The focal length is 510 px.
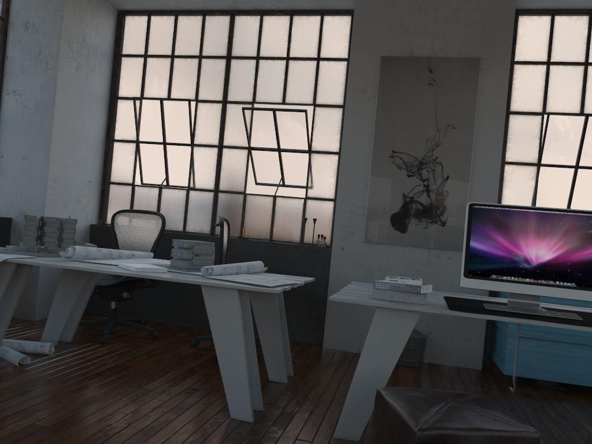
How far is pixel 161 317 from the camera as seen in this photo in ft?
16.7

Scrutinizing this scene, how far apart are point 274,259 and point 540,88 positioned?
2.84 m

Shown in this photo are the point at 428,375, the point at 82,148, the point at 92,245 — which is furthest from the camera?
the point at 82,148

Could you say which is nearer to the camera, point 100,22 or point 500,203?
point 500,203

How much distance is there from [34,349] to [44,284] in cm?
133

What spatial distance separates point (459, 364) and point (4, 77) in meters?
4.82

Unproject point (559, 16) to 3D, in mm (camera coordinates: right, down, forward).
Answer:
(2322, -1938, 4519)

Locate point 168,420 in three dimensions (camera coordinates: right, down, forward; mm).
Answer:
(-637, 920, 2559)

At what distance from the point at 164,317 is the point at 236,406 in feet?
8.61

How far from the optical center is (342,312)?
14.9 feet

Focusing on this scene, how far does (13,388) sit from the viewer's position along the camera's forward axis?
9.21 feet

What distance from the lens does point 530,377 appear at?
3.82 m

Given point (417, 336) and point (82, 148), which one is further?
point (82, 148)

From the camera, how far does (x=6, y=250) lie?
10.8ft

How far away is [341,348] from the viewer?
4547 mm

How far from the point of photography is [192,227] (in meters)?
5.21

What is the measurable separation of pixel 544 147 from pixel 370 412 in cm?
312

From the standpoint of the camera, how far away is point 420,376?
390 centimetres

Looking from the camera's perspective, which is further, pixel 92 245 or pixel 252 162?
pixel 252 162

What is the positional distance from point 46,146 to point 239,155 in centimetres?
175

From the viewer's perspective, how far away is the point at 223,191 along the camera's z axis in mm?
5133

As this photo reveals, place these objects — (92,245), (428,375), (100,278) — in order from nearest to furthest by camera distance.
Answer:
(92,245) < (428,375) < (100,278)

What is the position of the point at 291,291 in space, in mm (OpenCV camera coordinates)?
(-46, 521, 4824)
